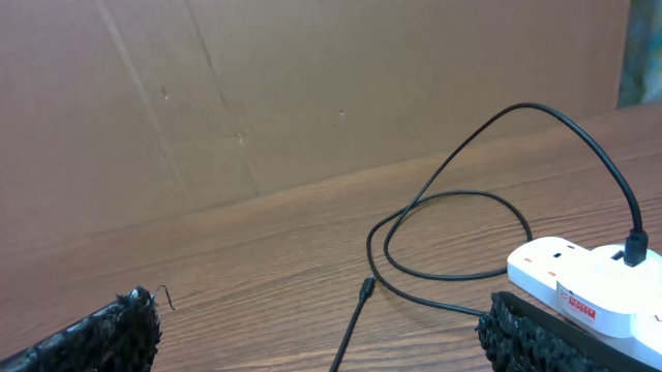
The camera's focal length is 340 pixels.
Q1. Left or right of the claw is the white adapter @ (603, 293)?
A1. Right.

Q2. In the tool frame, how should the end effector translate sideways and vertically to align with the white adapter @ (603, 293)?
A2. Right 18.4 centimeters / down 8.8 centimeters.

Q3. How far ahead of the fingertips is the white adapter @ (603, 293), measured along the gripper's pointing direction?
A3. 10.1 centimeters.

